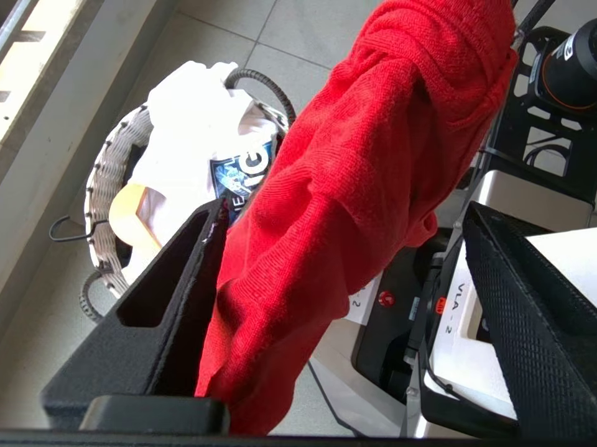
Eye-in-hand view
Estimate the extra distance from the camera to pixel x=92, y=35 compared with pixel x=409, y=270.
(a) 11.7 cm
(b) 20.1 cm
a
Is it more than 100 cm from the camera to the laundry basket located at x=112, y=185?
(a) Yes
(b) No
b
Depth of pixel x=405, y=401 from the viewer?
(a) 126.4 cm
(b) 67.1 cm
b
